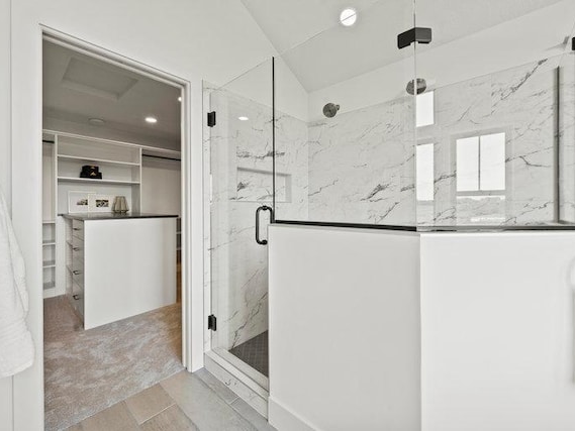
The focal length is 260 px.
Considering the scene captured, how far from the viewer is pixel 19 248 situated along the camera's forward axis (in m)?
1.18

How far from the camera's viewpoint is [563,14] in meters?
1.43

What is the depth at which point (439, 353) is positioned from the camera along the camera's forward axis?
0.88 m

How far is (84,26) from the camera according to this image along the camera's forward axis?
54.6 inches

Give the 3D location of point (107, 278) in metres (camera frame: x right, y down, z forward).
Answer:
(-1.76, 0.62, 2.61)

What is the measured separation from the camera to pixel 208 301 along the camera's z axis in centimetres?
197

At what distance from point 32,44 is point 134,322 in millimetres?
2340

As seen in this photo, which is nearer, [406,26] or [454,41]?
[406,26]

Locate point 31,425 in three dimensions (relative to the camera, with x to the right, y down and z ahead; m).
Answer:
(-1.19, 0.98, 1.24)

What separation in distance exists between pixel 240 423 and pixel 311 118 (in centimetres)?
220

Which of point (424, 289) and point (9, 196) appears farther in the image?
point (9, 196)

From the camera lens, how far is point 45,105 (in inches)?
120

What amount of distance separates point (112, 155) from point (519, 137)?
4.78m

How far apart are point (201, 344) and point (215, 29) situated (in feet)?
7.62

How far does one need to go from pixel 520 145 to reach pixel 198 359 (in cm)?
261

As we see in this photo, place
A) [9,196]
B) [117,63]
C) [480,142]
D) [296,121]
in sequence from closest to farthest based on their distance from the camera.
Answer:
[9,196] < [117,63] < [480,142] < [296,121]

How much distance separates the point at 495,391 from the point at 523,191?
137 centimetres

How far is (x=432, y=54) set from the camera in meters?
1.72

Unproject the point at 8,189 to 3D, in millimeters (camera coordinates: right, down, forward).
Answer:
(-1248, -117, 1193)

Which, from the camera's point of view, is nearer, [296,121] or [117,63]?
[117,63]

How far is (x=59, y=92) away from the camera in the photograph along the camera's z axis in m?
2.75

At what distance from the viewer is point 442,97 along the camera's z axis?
1.91 m

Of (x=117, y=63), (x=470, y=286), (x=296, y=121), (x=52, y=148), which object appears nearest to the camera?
(x=470, y=286)
